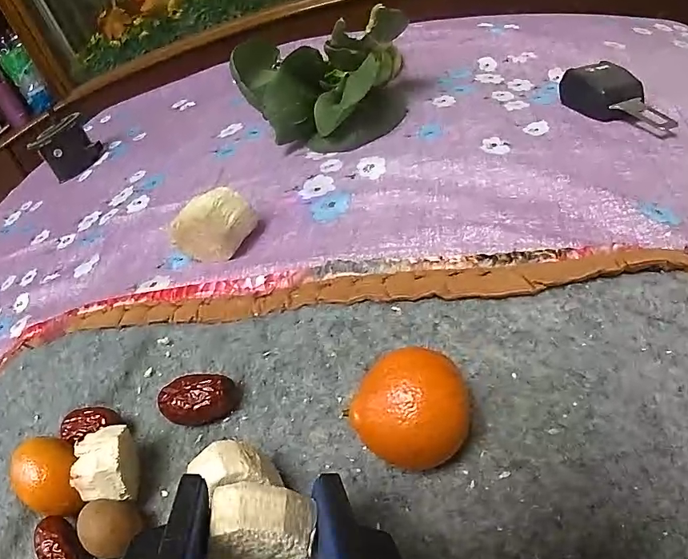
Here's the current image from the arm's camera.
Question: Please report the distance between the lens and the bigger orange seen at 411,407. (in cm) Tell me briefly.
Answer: 12.7 cm, roughly.

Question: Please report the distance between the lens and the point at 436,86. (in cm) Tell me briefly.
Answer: 38.0 cm, roughly.

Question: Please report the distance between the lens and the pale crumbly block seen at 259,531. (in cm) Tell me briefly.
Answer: 9.6 cm, roughly.

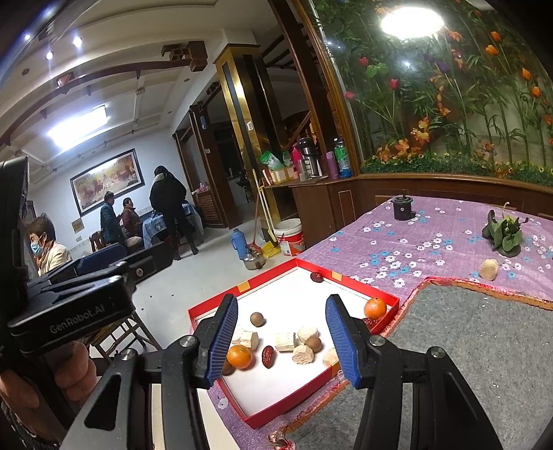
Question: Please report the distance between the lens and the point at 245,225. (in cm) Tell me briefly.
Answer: 390.9 cm, roughly.

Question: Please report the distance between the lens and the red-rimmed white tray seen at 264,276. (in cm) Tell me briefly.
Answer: 44.3 cm, roughly.

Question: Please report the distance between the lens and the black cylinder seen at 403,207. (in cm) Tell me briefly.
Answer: 54.6 cm, roughly.

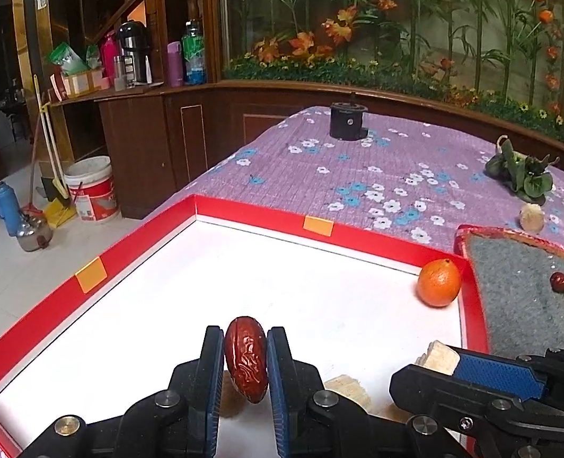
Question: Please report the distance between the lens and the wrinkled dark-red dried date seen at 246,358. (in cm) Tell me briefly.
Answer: 10.5 cm, roughly.

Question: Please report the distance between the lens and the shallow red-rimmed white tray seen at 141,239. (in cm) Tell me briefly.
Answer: 24.7 cm, roughly.

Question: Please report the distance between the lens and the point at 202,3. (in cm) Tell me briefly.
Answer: 121.2 cm, roughly.

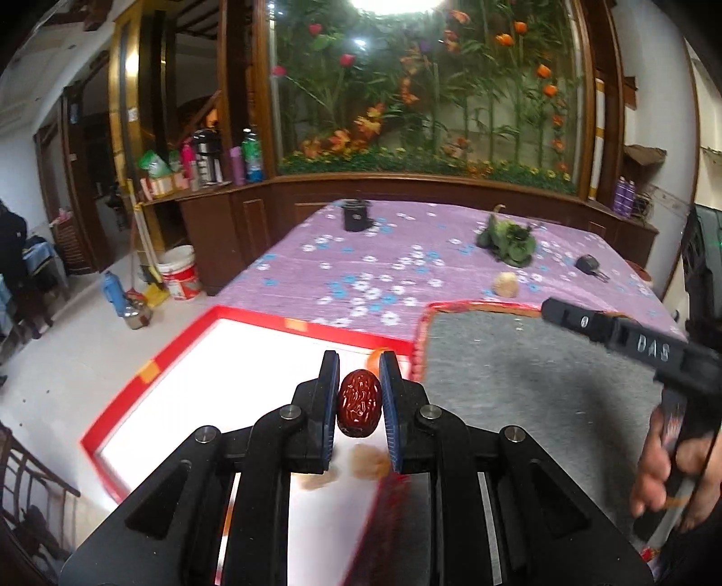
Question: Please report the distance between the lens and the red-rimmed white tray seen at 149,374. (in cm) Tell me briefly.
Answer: 23.3 cm, roughly.

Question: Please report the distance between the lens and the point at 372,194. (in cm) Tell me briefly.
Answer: 137.4 cm, roughly.

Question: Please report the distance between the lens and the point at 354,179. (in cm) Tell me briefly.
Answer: 134.2 cm, roughly.

